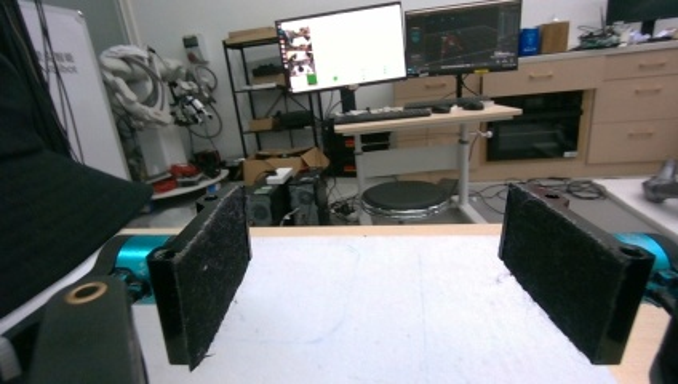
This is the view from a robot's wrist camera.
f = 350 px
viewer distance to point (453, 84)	244.6 cm.
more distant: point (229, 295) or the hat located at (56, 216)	The hat located at (56, 216).
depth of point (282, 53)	175.1 cm.
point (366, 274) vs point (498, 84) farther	Point (498, 84).
